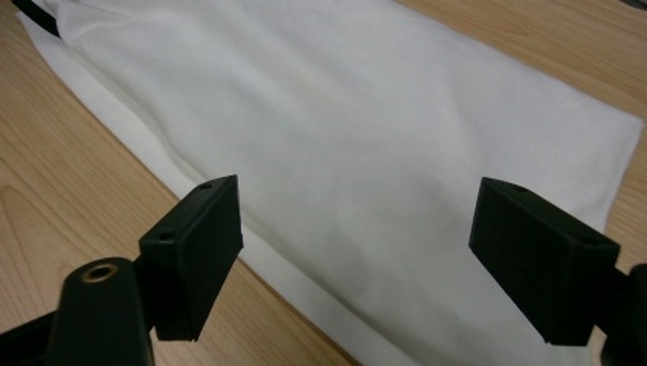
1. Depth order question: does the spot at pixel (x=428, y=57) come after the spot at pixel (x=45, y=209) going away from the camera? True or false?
true
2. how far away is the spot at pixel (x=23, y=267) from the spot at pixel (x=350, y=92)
I get 7.0 inches.
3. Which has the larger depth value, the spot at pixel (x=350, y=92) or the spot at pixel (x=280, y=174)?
Farther: the spot at pixel (x=350, y=92)
